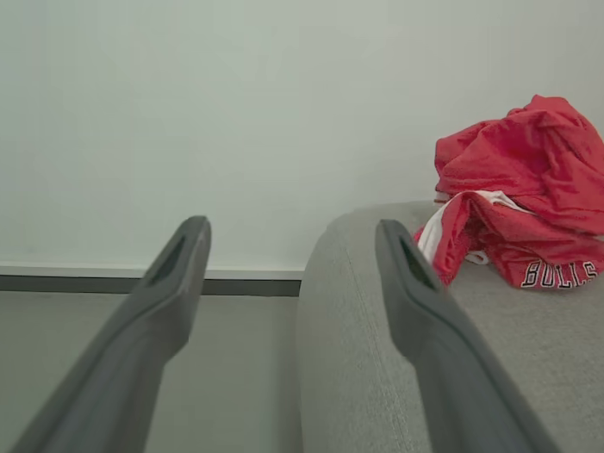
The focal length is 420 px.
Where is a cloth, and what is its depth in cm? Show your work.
Pixel: (534, 186)
Edges: (485, 121), (560, 289)
Apparent span = √((560 - 485)² + (289 - 121)²) = 184 px
Physical span ≈ 16.0 cm
Distance = focal length · physical span / apparent span = 420 · 16.0 / 184 = 36.5 cm
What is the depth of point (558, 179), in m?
0.360
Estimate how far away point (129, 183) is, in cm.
78.8
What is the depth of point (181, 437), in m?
0.608
